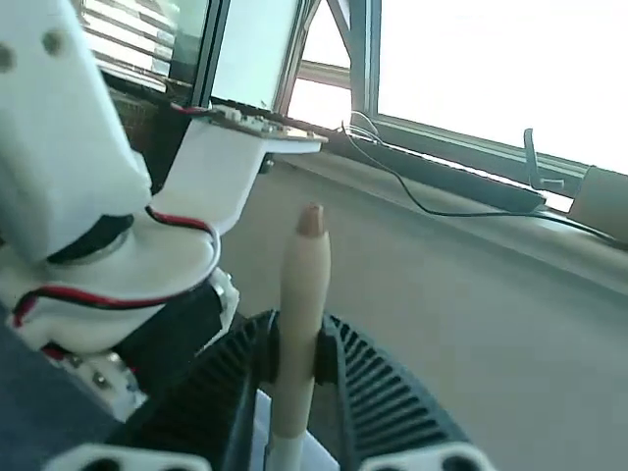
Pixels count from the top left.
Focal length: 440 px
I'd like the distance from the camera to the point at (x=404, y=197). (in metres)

about 0.446 m

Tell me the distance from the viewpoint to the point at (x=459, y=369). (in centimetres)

about 45.8 cm

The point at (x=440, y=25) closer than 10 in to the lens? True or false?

false

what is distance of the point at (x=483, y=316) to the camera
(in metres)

about 0.441 m

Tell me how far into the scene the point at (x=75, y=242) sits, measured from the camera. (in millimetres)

about 110 mm

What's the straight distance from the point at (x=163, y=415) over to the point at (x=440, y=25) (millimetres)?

about 821 mm

